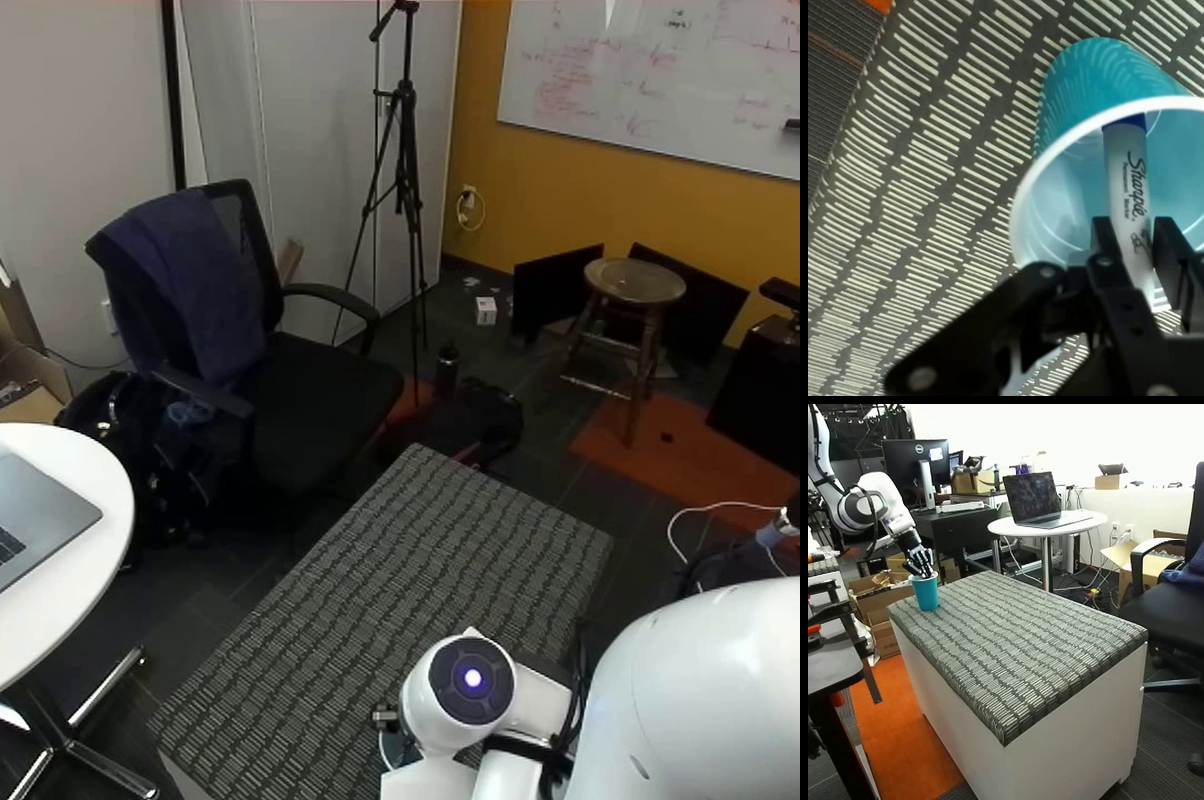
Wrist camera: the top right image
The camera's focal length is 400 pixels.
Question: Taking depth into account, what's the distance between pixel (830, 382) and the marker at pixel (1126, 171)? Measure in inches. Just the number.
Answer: 14.2

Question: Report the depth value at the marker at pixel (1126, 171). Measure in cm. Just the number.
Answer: 16.8

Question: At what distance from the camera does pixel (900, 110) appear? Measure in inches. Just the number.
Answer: 9.5

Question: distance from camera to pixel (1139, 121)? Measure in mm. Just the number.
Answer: 178

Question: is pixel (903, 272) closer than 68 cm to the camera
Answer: Yes

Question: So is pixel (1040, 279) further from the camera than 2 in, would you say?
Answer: Yes

